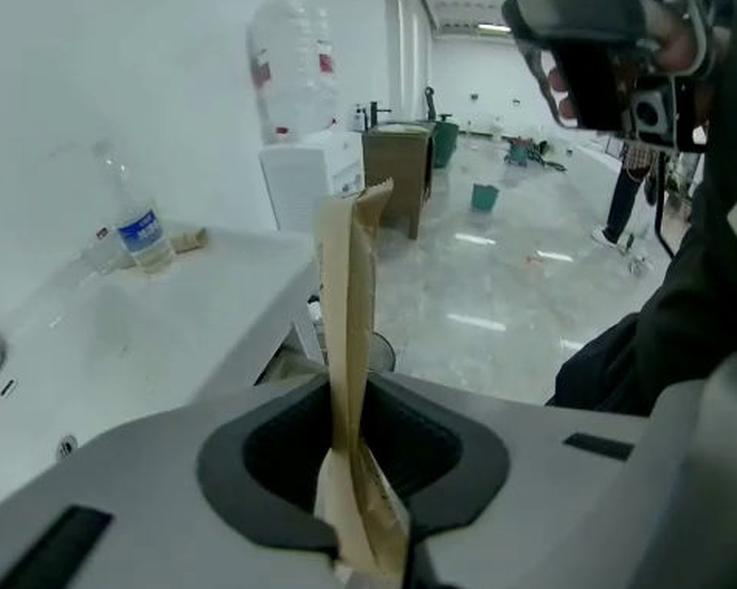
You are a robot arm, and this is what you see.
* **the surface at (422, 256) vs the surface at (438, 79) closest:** The surface at (422, 256)
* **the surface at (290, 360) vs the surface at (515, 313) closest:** The surface at (290, 360)
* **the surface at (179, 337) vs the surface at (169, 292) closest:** The surface at (179, 337)
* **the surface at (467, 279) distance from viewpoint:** 5 feet
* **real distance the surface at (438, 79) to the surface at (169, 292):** 18 feet
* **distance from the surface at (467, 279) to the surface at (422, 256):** 1 foot
